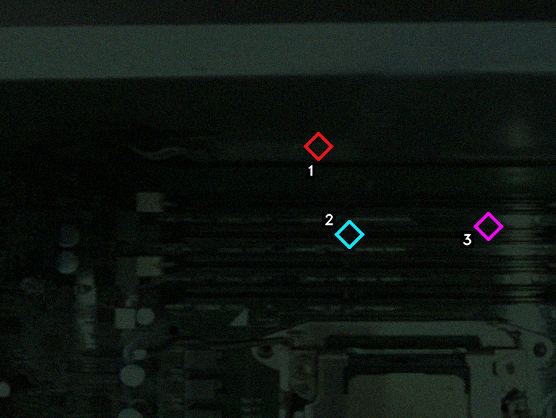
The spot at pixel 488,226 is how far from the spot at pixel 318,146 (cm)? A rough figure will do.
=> About 7 centimeters.
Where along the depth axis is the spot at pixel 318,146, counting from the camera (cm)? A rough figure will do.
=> About 18 centimeters.
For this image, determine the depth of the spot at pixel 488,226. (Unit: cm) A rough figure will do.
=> About 20 centimeters.
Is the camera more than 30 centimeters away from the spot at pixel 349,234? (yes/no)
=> No.
